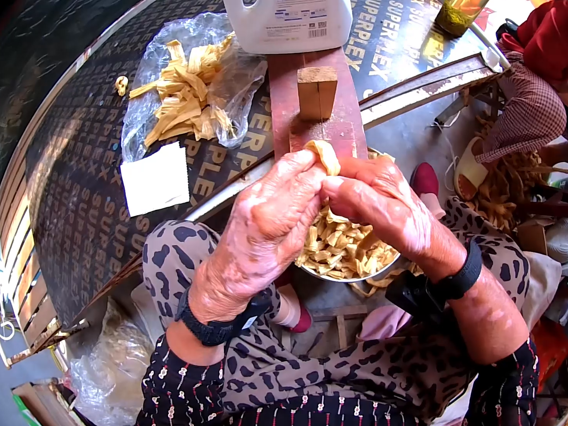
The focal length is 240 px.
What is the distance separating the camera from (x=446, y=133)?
617mm

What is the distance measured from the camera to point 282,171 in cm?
17.0

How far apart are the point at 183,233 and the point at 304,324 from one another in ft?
1.42

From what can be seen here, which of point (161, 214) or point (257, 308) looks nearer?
point (257, 308)

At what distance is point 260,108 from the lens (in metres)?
0.32

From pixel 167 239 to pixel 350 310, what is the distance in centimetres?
55.2

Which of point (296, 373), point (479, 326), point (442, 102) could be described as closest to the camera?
point (479, 326)

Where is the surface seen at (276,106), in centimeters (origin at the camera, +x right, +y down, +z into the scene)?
(-1.1, -14.5, 30.3)

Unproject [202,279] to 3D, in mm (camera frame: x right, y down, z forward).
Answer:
(-72, 57, 194)

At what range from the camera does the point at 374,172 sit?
163 millimetres

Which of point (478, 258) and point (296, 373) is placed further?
point (296, 373)

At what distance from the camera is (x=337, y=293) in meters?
0.67

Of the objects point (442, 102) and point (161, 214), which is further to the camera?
point (442, 102)

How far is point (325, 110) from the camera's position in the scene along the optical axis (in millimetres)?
267

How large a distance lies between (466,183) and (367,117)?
1.804 ft

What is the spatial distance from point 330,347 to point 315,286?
0.704ft

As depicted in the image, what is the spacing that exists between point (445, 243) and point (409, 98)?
0.853 feet

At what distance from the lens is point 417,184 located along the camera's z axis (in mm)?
608

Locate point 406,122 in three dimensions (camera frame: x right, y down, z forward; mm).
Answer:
(393, -303, 667)

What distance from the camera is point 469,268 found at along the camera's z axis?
0.15 m

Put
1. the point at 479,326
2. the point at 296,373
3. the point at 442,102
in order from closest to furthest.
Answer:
1. the point at 479,326
2. the point at 296,373
3. the point at 442,102

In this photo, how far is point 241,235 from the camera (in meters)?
0.16

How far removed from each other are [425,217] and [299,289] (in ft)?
1.82
